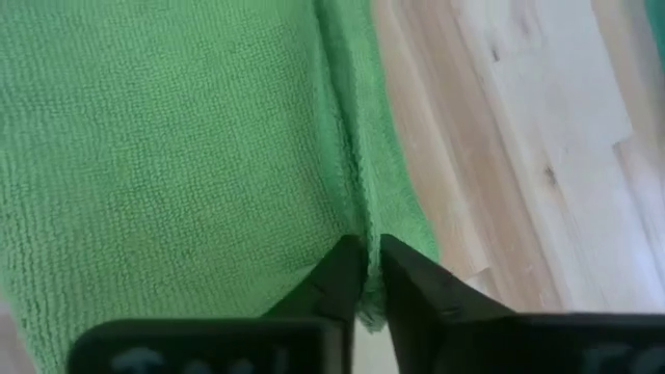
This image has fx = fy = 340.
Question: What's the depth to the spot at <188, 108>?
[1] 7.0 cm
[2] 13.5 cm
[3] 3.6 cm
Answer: 2

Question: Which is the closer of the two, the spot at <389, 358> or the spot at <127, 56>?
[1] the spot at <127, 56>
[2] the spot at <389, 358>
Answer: 1

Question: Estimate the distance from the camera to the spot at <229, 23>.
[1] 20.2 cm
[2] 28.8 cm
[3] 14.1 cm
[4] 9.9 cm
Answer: 3

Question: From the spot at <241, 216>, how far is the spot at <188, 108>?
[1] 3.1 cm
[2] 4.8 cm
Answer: 2

